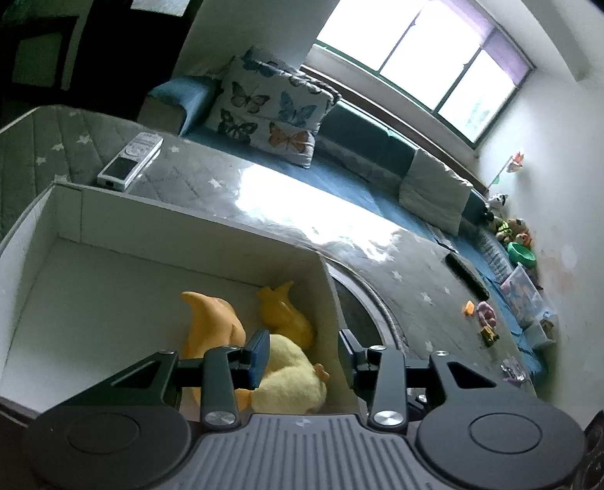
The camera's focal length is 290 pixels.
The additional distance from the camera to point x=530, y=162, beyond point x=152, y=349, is 171.7cm.
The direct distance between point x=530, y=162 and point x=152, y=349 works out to 290.7cm.
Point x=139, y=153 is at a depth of 36.6cm.
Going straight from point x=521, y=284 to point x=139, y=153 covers 219.8cm.
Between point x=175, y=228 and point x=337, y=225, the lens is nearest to point x=175, y=228.
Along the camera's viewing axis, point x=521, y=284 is 158.6cm out.
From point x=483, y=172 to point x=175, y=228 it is 306.7cm.
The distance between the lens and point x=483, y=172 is 247.7cm.
